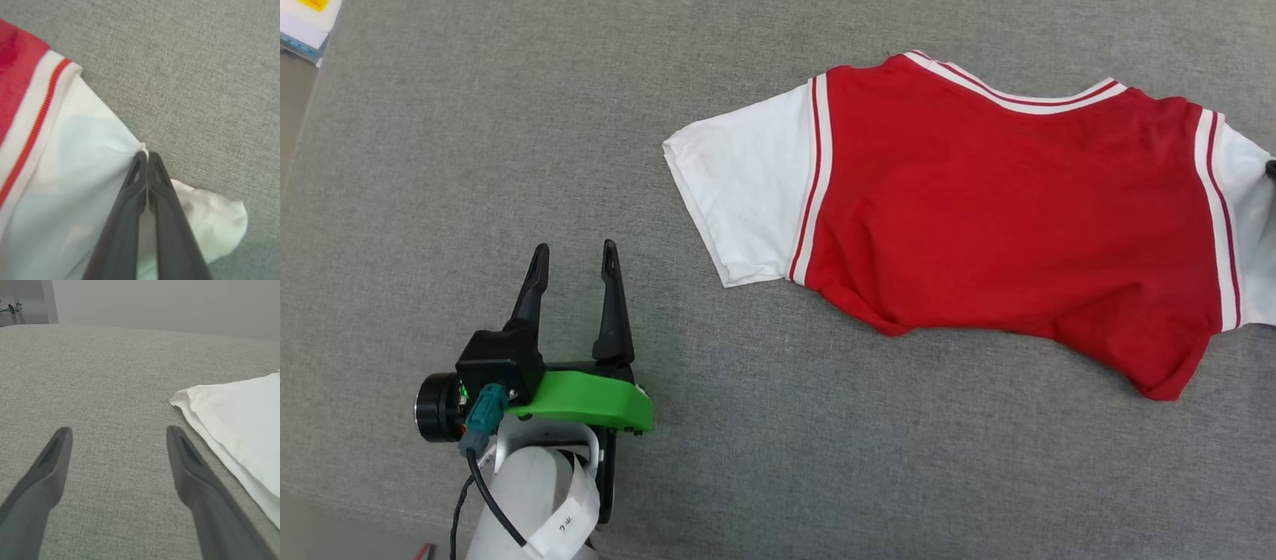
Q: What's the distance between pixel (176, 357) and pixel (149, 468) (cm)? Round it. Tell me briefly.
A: ~15 centimetres
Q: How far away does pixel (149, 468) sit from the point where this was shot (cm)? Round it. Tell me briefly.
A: Maybe 16 centimetres.
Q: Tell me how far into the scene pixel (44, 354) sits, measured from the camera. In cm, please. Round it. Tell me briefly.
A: About 27 centimetres.
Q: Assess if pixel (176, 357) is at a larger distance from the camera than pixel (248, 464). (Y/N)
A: Y
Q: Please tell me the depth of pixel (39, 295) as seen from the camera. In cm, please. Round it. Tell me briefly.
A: Depth: 151 centimetres.
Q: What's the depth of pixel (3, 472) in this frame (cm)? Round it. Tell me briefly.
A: That's 15 centimetres.
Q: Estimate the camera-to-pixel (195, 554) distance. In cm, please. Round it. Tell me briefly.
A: 13 centimetres.
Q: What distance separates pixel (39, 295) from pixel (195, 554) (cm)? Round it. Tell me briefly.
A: About 180 centimetres.
